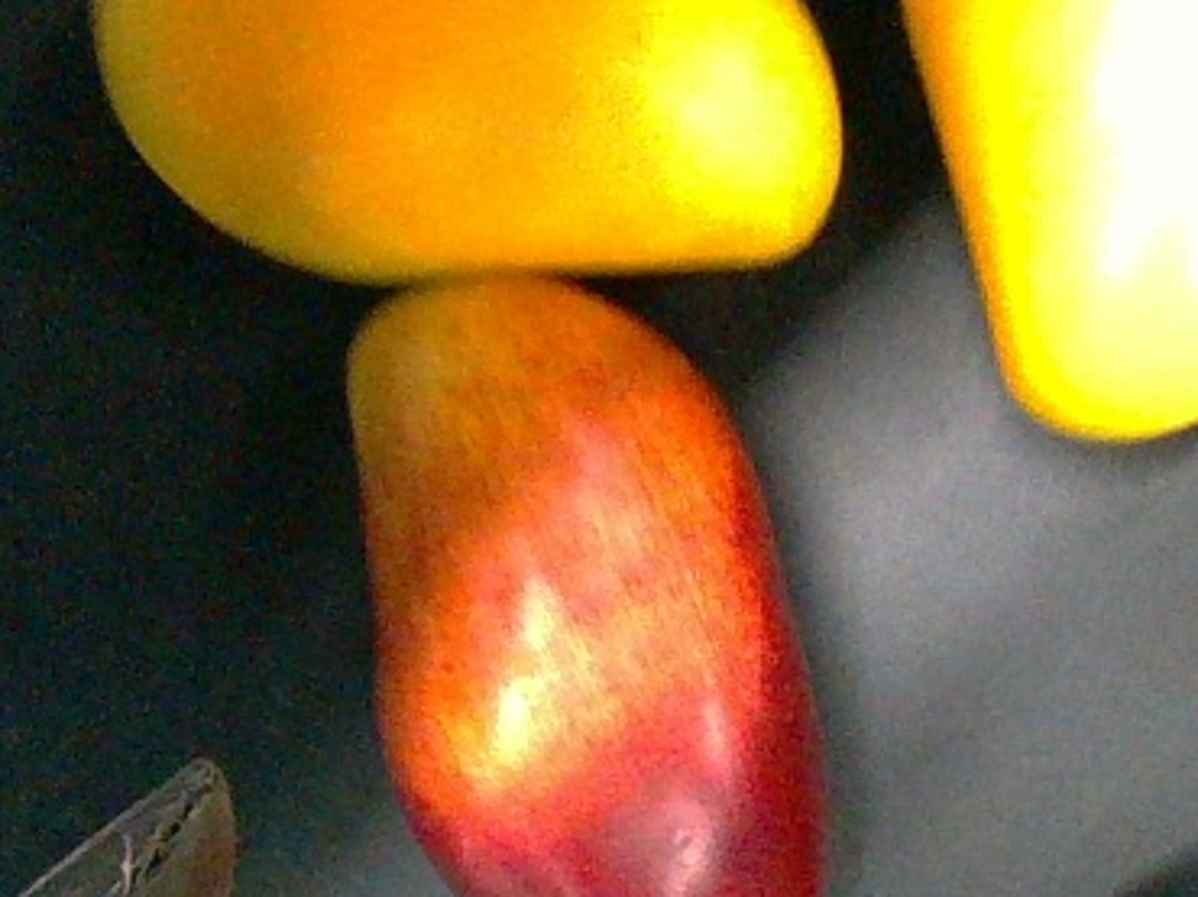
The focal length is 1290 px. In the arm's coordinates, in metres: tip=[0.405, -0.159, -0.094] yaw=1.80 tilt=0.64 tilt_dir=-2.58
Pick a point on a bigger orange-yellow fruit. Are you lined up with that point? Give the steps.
Bigger orange-yellow fruit: pixel (406, 63)
Spot straight below the gripper: (864, 718)
Offset right in the picture ~ -0.058 m
Offset up in the picture ~ 0.091 m
Picture right, in the arm's axes = (cos(yaw), sin(yaw)) = (cos(1.80), sin(1.80)) = (-0.227, 0.974)
Picture up, in the arm's axes = (-sin(yaw), cos(yaw)) = (-0.974, -0.227)
Move = offset right * picture right + offset up * picture up = -0.058 * (-0.227, 0.974) + 0.091 * (-0.974, -0.227) = (-0.075, -0.077) m
Goal = tip + move = (0.405, -0.159) + (-0.075, -0.077) = (0.330, -0.236) m
Distance to move = sqrt((-0.075)**2 + (-0.077)**2) = 0.107 m
Lined up (within 0.02 m)? 0.107 >= 0.02, so no
